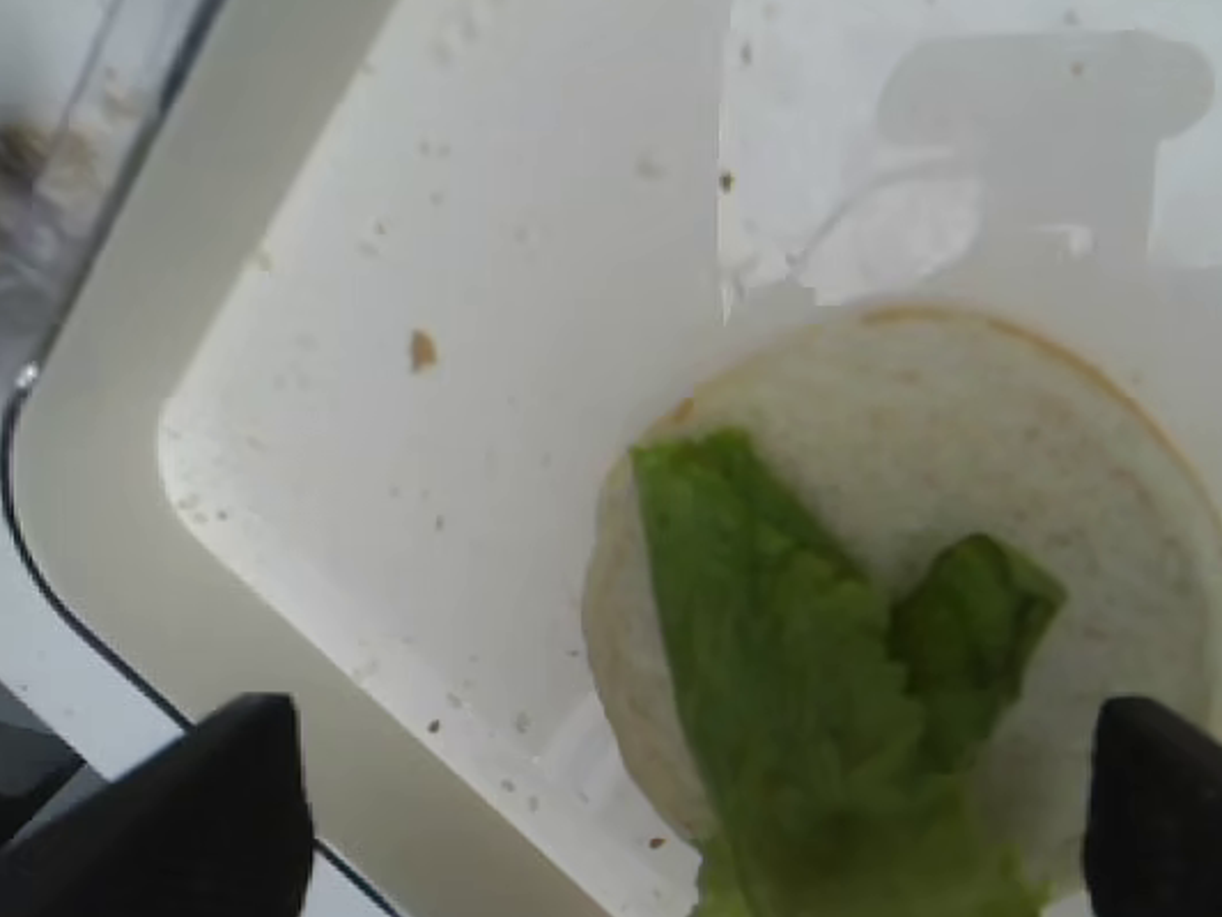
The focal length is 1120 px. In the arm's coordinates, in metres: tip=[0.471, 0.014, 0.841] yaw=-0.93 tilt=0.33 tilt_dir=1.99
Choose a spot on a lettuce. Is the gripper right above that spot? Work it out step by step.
Lettuce: pixel (809, 718)
Where the gripper would land: (752, 689)
Gap right in the image ~ 0.007 m
Gap up in the image ~ -0.003 m
Image right, in the arm's axes = (cos(yaw), sin(yaw)) = (cos(-0.93), sin(-0.93)) = (0.598, -0.802)
Image up, in the arm's axes = (-sin(yaw), cos(yaw)) = (0.802, 0.598)
Move = gap right * image right + gap up * image up = 0.007 * (0.598, -0.802) + (-0.003) * (0.802, 0.598) = (0.002, -0.007) m
Goal = tip + move = (0.471, 0.014) + (0.002, -0.007) = (0.473, 0.007) m
Distance to move = sqrt(0.002**2 + (-0.007)**2) = 0.007 m
Lined up (within 0.02 m)? 0.007 < 0.02, so yes
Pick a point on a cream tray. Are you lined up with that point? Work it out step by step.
Cream tray: pixel (419, 529)
Where the gripper would land: (752, 689)
Gap right in the image ~ -0.070 m
Gap up in the image ~ 0.000 m
Image right, in the arm's axes = (cos(yaw), sin(yaw)) = (cos(-0.93), sin(-0.93)) = (0.598, -0.802)
Image up, in the arm's axes = (-sin(yaw), cos(yaw)) = (0.802, 0.598)
Move = gap right * image right + gap up * image up = -0.070 * (0.598, -0.802) + 0.000 * (0.802, 0.598) = (-0.042, 0.056) m
Goal = tip + move = (0.471, 0.014) + (-0.042, 0.056) = (0.429, 0.070) m
Distance to move = sqrt((-0.042)**2 + 0.056**2) = 0.070 m
Lined up (within 0.02 m)? 0.070 >= 0.02, so no
